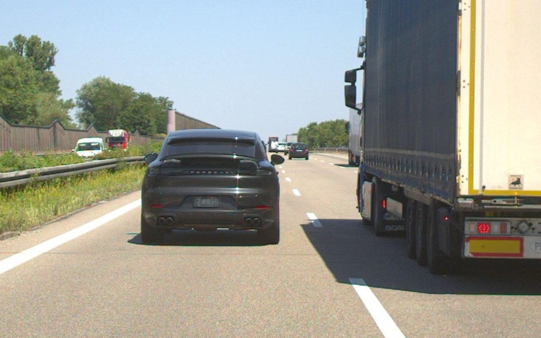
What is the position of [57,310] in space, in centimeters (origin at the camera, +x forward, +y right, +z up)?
(1485, -183, -121)

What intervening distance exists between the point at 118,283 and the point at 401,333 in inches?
196

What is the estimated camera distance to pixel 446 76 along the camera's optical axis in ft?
62.6

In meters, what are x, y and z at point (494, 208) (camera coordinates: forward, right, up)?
(15.29, 1.97, -0.34)

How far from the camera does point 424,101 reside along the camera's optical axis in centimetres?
2109

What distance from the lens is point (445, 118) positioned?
750 inches

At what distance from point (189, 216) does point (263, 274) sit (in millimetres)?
3574

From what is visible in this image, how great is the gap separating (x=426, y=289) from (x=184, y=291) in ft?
8.07

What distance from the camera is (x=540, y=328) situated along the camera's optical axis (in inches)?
545

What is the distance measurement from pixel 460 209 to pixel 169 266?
12.8ft

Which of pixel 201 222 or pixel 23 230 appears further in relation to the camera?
pixel 23 230

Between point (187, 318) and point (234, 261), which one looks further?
point (234, 261)

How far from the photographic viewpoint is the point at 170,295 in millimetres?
16271

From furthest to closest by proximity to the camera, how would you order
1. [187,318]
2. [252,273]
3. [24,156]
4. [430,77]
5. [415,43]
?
[24,156] → [415,43] → [430,77] → [252,273] → [187,318]

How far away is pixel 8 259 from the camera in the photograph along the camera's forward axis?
20534 mm

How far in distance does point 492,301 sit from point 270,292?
2219 millimetres

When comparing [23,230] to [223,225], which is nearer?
[223,225]

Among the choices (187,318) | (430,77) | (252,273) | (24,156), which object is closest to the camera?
(187,318)

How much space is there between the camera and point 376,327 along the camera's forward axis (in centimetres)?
1373

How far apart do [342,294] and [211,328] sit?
3128 mm

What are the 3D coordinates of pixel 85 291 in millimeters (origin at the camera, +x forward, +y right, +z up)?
(16671, -1783, -1176)

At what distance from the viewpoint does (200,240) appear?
25222 mm

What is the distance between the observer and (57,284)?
17388 millimetres
